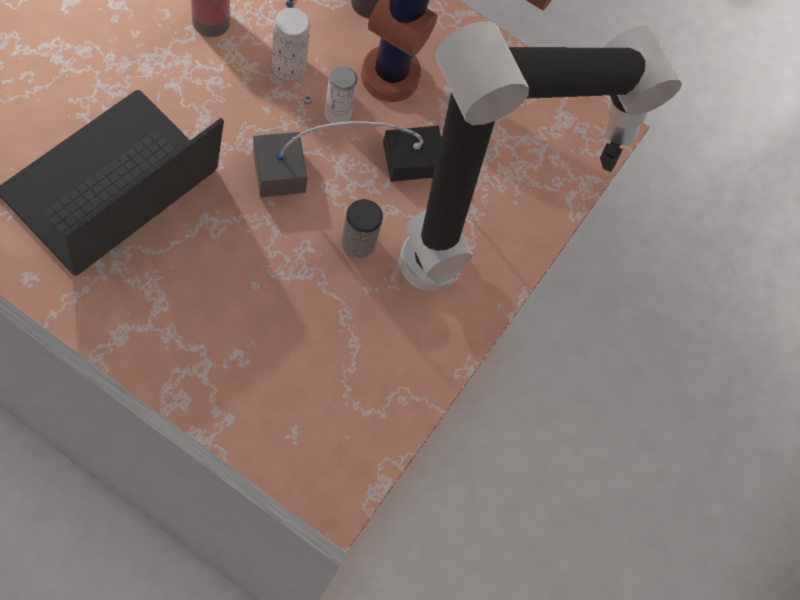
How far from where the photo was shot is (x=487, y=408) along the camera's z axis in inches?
105.01

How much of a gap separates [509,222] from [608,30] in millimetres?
1281

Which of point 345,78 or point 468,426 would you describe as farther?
point 468,426

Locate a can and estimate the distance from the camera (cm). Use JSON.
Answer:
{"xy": [361, 228], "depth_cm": 191.4}

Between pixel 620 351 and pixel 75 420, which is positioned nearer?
pixel 75 420

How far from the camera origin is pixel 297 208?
2046mm

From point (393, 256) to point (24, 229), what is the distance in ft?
2.212

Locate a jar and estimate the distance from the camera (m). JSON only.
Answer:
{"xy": [290, 43], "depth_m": 2.024}

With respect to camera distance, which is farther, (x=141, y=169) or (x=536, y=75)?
(x=141, y=169)

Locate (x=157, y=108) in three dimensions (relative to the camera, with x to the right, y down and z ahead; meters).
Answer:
(-0.465, -0.367, 2.070)

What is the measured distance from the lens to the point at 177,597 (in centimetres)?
240.7

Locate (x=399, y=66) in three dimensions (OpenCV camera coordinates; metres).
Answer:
(-0.001, -0.450, 2.084)

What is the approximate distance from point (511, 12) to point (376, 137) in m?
1.172

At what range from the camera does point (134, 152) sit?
202.8 centimetres

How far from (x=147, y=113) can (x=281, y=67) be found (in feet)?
0.894

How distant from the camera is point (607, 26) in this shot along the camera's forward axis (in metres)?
3.143

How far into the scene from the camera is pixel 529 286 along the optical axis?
6.734ft

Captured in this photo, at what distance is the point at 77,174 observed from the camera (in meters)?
1.998

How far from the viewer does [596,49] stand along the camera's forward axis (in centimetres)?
154.8
